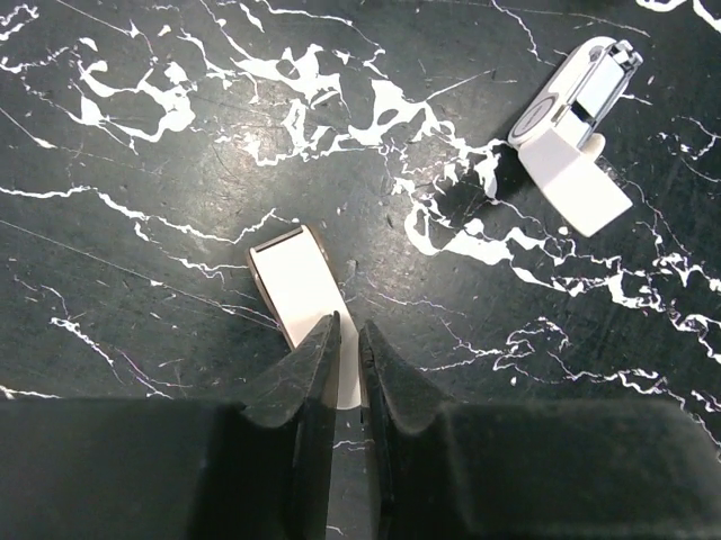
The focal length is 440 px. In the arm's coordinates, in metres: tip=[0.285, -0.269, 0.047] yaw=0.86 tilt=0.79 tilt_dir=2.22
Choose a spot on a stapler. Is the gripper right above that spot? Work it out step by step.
Stapler: pixel (557, 141)
Where the gripper would land: (346, 328)
Offset right in the picture: about 0.070 m
Offset up in the picture: about 0.063 m
Picture right, in the arm's axes = (cos(yaw), sin(yaw)) = (cos(0.86), sin(0.86)) = (0.652, 0.758)
Picture up, in the arm's axes = (-sin(yaw), cos(yaw)) = (-0.758, 0.652)
Move = offset right * picture right + offset up * picture up = 0.070 * (0.652, 0.758) + 0.063 * (-0.758, 0.652) = (-0.002, 0.094) m
Target = tip + move = (0.285, -0.269) + (-0.002, 0.094) = (0.283, -0.175) m
Distance to move = sqrt((-0.002)^2 + 0.094^2) = 0.094 m
Lined up (within 0.02 m)? 0.094 >= 0.02, so no
